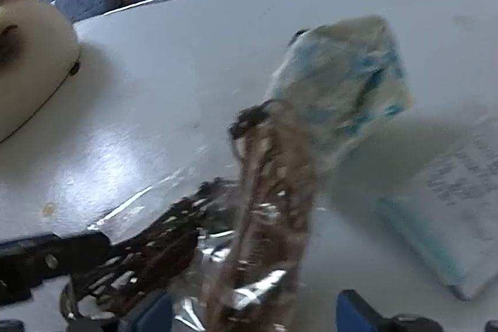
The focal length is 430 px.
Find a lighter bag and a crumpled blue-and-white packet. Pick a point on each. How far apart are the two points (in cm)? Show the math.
Lighter bag: pixel (271, 207), depth ≈ 16.0 cm
Crumpled blue-and-white packet: pixel (346, 79), depth ≈ 18.0 cm
Difference across the image ≈ 6.4 cm
Depth difference = 18.0 − 16.0 = 2.0 cm
Distance = √(difference across the image² + depth difference²) = √(6.4² + 2.0²) = 6.7 cm
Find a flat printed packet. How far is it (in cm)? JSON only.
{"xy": [486, 207], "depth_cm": 18.6}
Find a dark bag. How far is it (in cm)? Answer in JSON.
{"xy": [155, 253], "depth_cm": 21.6}
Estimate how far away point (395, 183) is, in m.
0.218
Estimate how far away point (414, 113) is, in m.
0.241
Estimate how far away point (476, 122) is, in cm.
22.3
